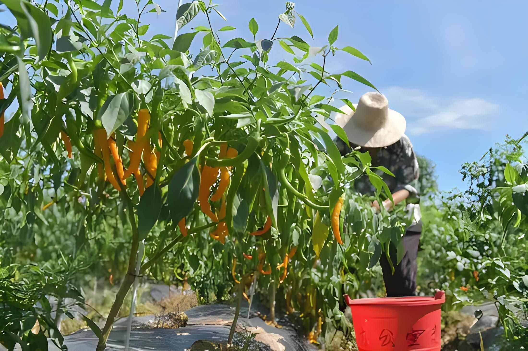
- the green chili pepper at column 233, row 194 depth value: 76.4in
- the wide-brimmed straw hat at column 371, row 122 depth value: 151.1in
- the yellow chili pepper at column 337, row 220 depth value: 77.8in
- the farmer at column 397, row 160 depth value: 154.3in
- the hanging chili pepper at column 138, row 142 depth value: 74.7in
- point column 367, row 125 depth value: 151.8in
